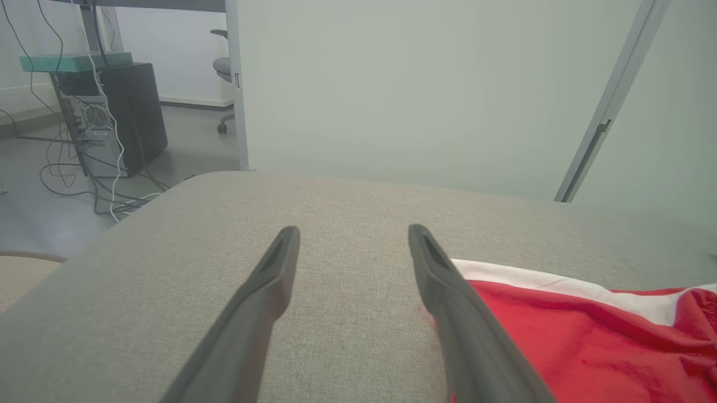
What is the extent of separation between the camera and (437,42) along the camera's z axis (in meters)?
0.683

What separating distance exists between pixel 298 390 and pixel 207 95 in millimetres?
3240

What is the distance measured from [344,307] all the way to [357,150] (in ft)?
2.093

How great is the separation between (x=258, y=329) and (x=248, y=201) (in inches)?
14.70

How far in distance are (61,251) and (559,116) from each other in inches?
64.76

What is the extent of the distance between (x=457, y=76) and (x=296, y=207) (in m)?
0.593

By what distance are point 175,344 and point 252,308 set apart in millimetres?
204

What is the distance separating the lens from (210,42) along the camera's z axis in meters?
2.495

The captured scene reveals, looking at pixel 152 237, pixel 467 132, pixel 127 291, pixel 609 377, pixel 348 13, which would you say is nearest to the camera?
pixel 609 377

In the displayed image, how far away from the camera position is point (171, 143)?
1.948 metres

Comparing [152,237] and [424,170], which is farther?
[424,170]

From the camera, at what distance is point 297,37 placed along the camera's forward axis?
0.688 m

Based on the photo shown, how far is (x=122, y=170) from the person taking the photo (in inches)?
46.79

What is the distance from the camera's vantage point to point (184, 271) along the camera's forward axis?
27.7 cm

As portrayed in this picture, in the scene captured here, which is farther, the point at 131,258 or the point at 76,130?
the point at 76,130

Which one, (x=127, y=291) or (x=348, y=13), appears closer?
(x=127, y=291)

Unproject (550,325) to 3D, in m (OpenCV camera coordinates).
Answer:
(0.169, 0.097, 0.237)

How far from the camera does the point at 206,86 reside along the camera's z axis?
105.92 inches

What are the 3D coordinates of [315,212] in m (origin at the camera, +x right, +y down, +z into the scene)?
(-0.063, -0.004, 0.397)

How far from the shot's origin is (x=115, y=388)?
0.183m

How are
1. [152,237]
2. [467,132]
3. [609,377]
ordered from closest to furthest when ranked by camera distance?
[609,377] → [152,237] → [467,132]

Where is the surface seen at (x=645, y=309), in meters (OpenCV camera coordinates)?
(0.287, 0.095, 0.262)

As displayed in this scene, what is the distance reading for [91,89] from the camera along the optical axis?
0.918 metres
